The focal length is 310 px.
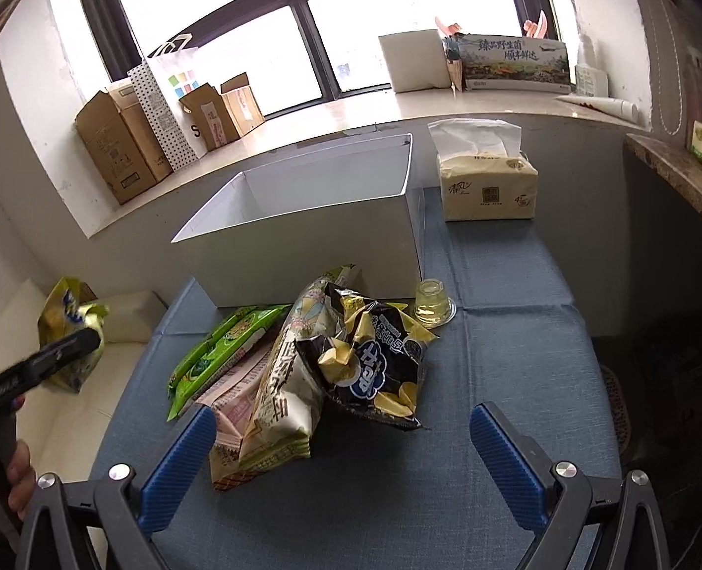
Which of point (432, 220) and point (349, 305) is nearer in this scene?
point (349, 305)

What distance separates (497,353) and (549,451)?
101 millimetres

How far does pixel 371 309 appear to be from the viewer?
0.205 metres

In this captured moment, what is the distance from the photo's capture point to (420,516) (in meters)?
0.164

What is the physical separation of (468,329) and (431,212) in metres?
0.228

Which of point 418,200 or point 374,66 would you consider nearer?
point 418,200

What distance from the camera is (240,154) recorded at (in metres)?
0.575

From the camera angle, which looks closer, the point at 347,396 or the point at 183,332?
the point at 347,396

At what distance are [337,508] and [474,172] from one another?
0.395m

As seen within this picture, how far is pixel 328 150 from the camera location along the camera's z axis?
0.428 meters

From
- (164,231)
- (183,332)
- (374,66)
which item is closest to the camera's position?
(183,332)

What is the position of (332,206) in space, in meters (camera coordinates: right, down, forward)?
(-0.016, -0.070, 0.265)

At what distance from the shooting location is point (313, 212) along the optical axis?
27.3 centimetres

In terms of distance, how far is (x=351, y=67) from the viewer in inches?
33.04

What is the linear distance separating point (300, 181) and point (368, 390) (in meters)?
0.380

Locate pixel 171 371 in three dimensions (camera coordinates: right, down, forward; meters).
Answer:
(-0.236, 0.108, 0.339)

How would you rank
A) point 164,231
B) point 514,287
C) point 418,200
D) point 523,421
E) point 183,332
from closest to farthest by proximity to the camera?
1. point 523,421
2. point 514,287
3. point 418,200
4. point 183,332
5. point 164,231

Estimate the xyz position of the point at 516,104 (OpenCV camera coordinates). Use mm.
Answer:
(308, -346, 435)

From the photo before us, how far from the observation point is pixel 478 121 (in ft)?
1.132

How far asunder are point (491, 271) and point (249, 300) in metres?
0.301

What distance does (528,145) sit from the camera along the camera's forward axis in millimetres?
416

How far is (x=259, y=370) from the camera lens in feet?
0.771

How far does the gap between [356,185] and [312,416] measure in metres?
0.373
